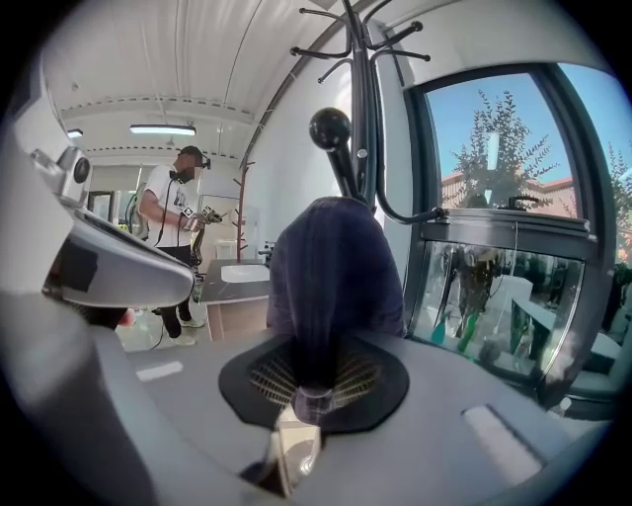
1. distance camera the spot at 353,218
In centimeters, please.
9.1 centimeters or so.
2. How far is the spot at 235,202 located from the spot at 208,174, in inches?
Around 35.6 inches.
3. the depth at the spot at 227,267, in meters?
0.881 meters or so.
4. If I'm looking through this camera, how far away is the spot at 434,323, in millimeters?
Around 619 millimeters.
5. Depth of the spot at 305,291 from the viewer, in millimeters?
Looks like 87 millimeters.
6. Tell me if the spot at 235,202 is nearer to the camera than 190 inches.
yes
